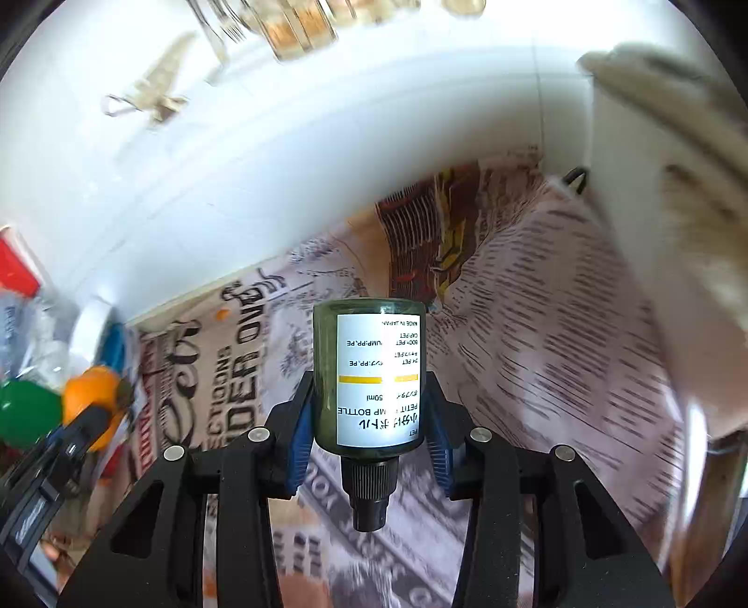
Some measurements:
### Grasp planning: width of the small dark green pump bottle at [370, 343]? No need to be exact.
36 mm.

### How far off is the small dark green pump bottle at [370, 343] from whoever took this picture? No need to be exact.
89 mm.

